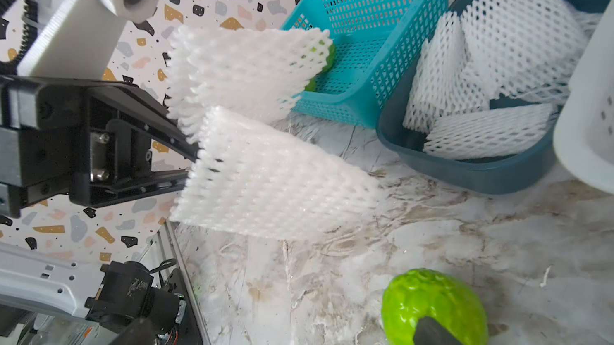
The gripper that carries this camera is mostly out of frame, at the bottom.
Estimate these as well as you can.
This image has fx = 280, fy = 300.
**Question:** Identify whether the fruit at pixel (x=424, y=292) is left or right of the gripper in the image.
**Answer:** Right.

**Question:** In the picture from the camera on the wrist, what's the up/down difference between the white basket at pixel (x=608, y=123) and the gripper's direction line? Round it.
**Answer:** 4cm up.

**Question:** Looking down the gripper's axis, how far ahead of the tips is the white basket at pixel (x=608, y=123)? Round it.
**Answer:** 11cm.

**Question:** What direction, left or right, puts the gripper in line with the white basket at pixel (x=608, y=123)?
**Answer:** Right.

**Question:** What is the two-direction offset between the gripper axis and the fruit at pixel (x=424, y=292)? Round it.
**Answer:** 10cm right, 8cm down.

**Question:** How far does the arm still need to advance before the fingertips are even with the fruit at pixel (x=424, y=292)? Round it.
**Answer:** 9cm.

